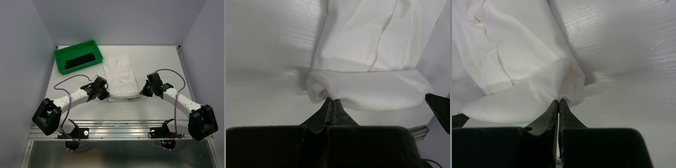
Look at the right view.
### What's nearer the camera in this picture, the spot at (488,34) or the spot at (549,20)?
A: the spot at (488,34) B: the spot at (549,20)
B

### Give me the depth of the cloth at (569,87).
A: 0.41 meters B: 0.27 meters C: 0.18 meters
C

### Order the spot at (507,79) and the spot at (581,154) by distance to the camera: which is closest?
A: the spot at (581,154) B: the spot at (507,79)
A

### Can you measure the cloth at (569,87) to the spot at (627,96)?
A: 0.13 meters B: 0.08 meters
B

